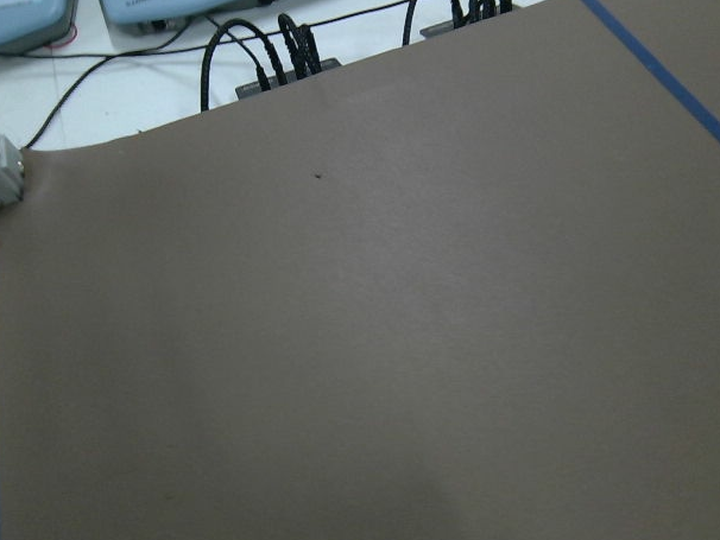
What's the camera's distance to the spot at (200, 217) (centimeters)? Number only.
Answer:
30.2
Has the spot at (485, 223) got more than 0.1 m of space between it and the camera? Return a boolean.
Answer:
true
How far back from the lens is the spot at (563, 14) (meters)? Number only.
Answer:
0.370
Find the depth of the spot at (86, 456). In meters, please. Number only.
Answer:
0.237
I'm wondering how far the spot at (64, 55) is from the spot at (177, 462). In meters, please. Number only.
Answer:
0.482
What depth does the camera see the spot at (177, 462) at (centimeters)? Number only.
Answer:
23.3
